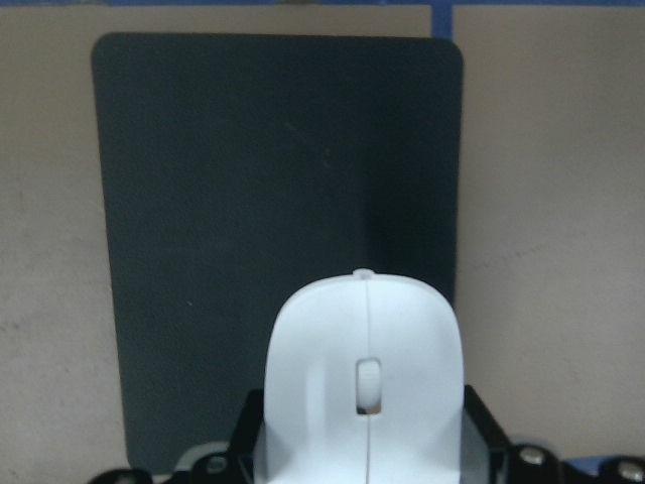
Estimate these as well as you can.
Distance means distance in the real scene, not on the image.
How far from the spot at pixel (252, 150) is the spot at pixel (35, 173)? I'd say 0.099 m.
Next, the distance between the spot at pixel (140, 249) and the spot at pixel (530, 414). ~0.221 m
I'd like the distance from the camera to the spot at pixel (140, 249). That's 0.221 m.
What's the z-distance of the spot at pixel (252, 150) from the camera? Around 0.216 m.
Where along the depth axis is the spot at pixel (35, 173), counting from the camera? Maybe 0.212 m.
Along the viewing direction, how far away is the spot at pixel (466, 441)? Approximately 0.138 m.
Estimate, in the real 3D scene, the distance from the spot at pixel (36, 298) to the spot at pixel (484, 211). About 0.220 m, straight-line.
